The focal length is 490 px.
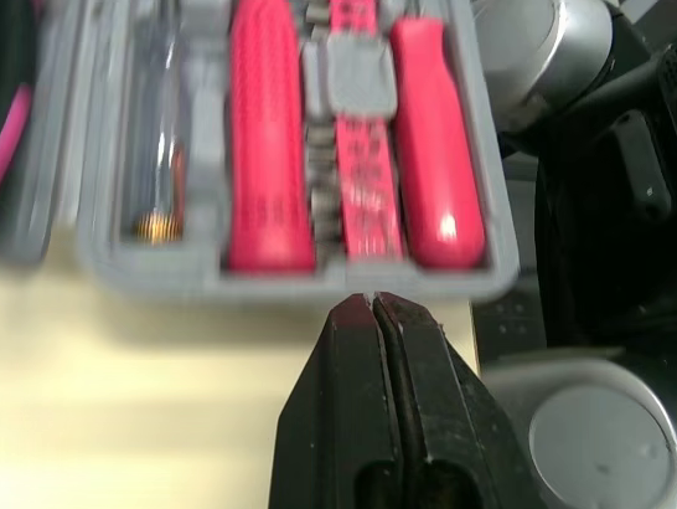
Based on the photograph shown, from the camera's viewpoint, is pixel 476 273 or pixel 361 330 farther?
pixel 476 273

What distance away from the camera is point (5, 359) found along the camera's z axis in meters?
0.120

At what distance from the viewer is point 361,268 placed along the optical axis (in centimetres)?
12.7

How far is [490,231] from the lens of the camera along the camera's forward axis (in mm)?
142

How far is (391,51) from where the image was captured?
0.161 meters

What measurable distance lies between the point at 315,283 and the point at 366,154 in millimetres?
44

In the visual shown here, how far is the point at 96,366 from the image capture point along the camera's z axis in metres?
0.124

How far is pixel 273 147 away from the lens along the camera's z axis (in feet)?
0.446

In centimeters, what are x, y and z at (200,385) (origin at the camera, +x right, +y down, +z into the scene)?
(-3.7, 3.5, 12.9)

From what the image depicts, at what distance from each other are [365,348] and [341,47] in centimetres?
11.5

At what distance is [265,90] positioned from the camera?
142mm

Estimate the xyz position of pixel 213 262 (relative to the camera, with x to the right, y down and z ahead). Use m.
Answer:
(-0.031, 0.002, 0.119)

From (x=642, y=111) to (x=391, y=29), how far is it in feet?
0.513

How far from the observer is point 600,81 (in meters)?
0.289

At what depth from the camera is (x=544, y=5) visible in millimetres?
293

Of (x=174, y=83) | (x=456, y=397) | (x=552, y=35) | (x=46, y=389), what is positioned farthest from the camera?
(x=552, y=35)

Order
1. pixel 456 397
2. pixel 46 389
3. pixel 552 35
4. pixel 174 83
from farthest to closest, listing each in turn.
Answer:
pixel 552 35 > pixel 174 83 > pixel 46 389 > pixel 456 397

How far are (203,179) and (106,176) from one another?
2.6cm

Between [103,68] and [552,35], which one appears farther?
[552,35]

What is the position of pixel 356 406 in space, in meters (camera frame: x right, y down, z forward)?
(0.002, 0.019, 0.061)

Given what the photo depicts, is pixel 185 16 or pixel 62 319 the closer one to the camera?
pixel 62 319

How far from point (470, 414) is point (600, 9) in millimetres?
316

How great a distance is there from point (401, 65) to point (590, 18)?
0.199 metres
